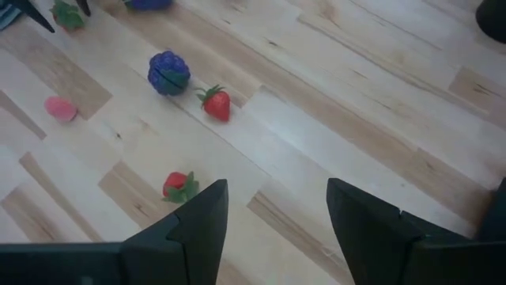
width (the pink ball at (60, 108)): 2.5 centimeters
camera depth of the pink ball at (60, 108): 31.1 centimeters
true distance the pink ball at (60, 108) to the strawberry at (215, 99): 19.3 centimeters
